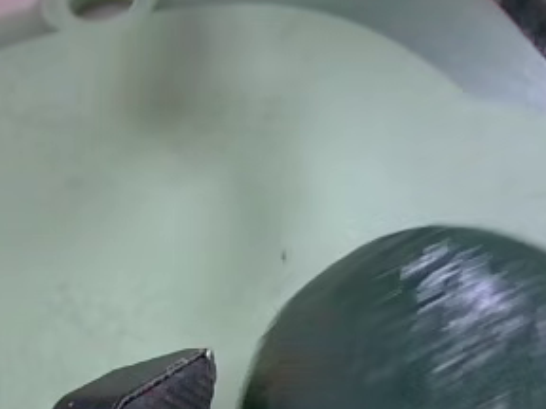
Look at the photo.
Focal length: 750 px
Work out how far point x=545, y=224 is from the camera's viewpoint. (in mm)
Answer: About 157 millimetres.
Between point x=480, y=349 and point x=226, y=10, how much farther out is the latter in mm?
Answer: About 157 millimetres.
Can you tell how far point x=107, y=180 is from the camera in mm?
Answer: About 186 millimetres.
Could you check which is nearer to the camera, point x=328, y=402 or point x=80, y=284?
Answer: Point x=328, y=402.
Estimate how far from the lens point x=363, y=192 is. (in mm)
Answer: About 172 millimetres.
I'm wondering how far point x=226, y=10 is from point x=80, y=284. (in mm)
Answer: About 106 millimetres.
